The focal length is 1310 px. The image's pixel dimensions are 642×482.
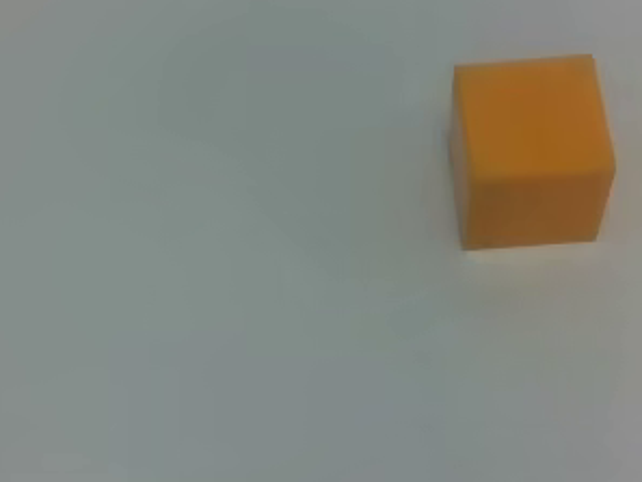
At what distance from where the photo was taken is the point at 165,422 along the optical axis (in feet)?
1.229

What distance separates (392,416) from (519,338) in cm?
4.4

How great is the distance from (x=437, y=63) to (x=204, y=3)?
8.4cm

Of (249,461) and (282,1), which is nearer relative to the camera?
(249,461)

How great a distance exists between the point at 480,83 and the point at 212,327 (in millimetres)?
106

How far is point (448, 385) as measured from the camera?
1.239 feet

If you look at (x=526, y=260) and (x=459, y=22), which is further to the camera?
(x=459, y=22)

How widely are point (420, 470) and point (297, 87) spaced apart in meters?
0.136

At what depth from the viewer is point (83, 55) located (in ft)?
1.449

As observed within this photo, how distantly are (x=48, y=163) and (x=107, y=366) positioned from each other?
76 mm

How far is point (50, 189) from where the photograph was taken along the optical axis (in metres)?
0.416

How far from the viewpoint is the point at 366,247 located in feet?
1.316

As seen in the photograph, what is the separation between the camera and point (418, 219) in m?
0.405

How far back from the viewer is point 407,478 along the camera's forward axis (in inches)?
14.36

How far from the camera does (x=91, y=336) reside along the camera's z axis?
0.389 metres

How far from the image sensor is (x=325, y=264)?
1.308ft

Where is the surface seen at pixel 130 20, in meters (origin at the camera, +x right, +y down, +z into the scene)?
(-0.065, -0.076, 0.449)

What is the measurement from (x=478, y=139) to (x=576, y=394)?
0.077 m

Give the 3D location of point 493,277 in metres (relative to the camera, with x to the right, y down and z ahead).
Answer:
(0.051, 0.011, 0.395)

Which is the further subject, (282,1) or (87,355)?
(282,1)

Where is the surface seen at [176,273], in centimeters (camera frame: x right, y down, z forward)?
(-4.4, 1.0, 39.9)
